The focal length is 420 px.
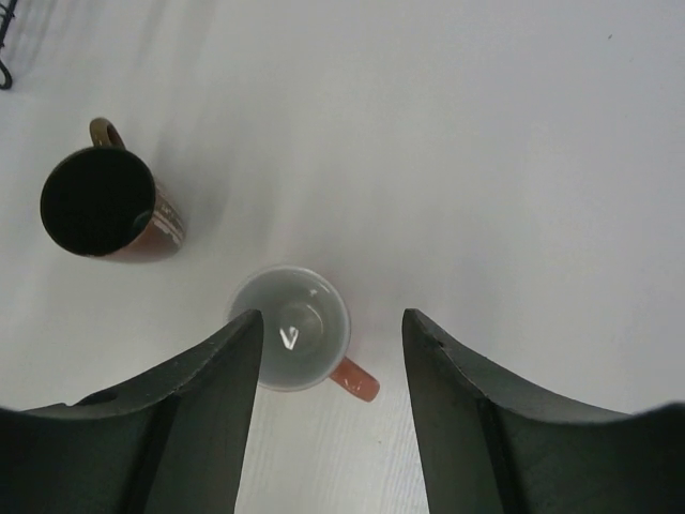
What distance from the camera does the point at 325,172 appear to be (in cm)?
33.4

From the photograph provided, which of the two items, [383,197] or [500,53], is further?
[500,53]

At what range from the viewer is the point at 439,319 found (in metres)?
0.32

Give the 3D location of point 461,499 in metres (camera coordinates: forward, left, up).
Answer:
(0.081, -0.023, -0.047)

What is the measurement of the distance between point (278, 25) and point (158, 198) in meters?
0.21

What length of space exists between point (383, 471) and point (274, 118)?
0.926 feet

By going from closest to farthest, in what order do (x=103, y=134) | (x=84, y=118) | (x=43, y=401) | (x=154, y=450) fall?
(x=154, y=450) < (x=103, y=134) < (x=43, y=401) < (x=84, y=118)

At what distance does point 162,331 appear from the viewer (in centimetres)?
31.0

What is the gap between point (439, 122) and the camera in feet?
1.13

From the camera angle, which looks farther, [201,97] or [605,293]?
[201,97]

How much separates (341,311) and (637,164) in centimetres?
28.8

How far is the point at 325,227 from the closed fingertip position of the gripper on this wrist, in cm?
18.3

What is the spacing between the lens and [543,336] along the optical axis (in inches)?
12.36

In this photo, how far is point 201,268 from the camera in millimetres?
318

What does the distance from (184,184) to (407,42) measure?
221 millimetres

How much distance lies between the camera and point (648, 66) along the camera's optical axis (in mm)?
356

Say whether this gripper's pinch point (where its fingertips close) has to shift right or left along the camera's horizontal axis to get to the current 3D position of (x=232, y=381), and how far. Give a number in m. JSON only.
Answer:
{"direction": "left", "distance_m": 0.024}

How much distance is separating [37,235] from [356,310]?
25.3 cm

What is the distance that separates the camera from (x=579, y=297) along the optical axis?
320 millimetres

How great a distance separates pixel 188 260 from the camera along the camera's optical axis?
1.048 ft

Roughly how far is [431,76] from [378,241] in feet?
0.49

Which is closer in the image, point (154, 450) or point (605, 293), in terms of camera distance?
point (154, 450)

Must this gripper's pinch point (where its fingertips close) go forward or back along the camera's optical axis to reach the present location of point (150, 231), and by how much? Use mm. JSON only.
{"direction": "forward", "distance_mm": 92}

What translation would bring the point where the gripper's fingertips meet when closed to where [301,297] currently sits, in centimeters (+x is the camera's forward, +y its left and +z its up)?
(15.2, 2.6, -0.6)

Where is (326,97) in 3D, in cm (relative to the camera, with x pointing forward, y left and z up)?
(34.5, 1.3, 13.4)

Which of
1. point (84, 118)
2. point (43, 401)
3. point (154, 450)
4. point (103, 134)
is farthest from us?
point (84, 118)

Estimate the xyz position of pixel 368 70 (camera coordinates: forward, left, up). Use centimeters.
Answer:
(35.0, -2.2, 16.0)
